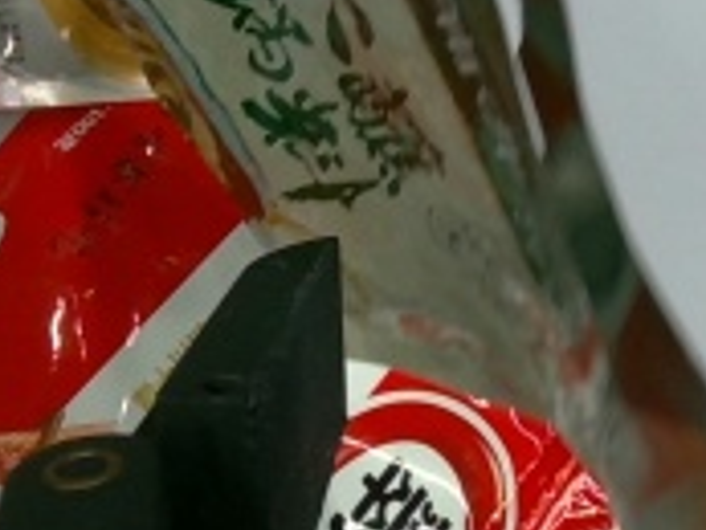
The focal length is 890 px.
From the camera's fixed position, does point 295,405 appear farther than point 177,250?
No

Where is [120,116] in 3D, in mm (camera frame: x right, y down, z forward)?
(-61, -40, 249)

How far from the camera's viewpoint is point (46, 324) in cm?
23.1

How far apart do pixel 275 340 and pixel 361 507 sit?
0.17 metres

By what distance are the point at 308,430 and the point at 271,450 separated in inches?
0.54

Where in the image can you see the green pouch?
(434, 169)

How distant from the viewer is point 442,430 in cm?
24.9

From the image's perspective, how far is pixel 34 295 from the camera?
0.23 metres

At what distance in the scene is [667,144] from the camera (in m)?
0.29

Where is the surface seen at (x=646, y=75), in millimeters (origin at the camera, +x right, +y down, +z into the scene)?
(101, -65, 291)

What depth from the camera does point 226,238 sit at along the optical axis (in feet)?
0.80

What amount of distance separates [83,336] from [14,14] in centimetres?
8.6

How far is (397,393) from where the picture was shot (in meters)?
0.25

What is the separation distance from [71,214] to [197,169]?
1.33 inches

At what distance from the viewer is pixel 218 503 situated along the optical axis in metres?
0.08

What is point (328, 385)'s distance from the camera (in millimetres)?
110

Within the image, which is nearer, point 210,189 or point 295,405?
point 295,405
